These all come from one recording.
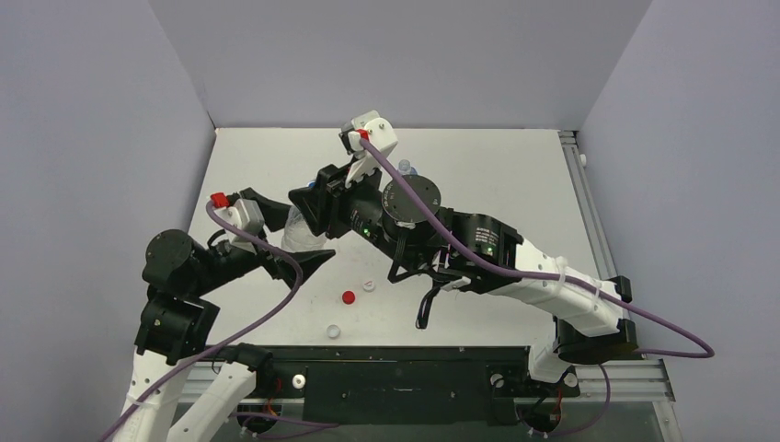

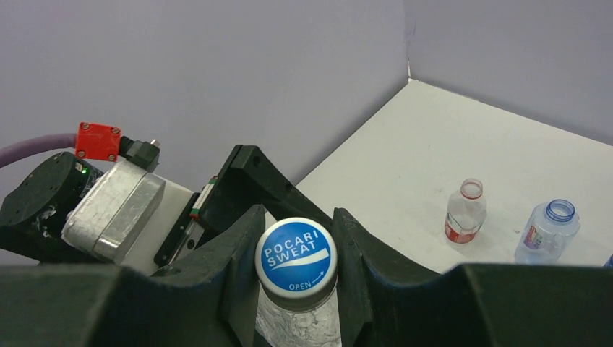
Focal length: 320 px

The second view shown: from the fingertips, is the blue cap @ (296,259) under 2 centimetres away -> No
